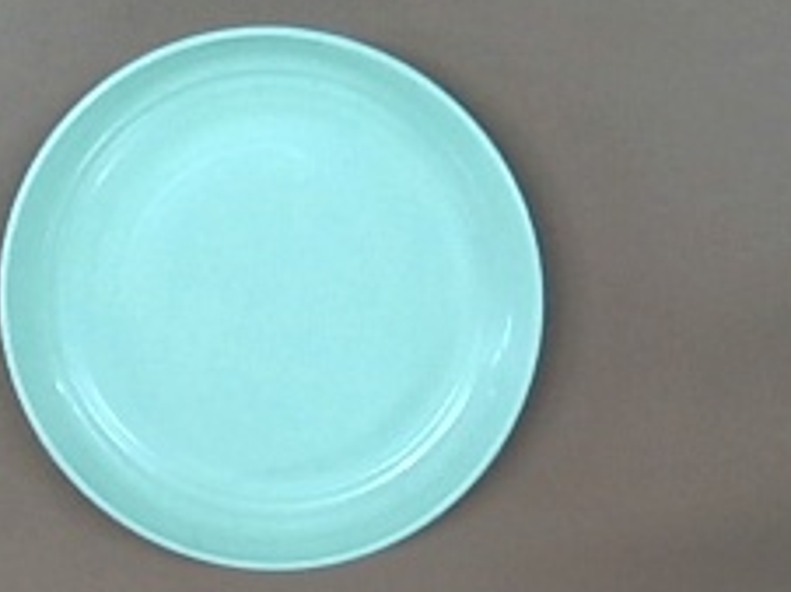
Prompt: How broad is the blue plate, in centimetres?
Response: Around 19.8 cm.

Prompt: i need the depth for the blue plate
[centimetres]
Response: Around 50.9 cm.

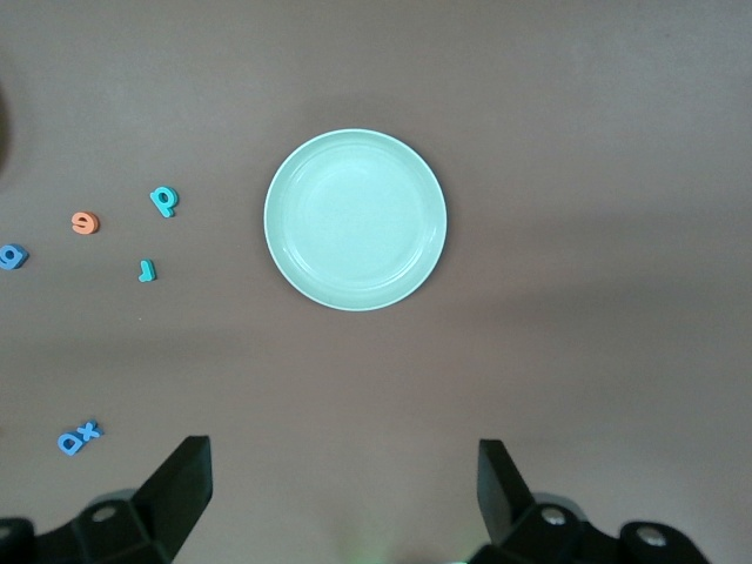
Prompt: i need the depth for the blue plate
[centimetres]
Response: Around 50.9 cm.

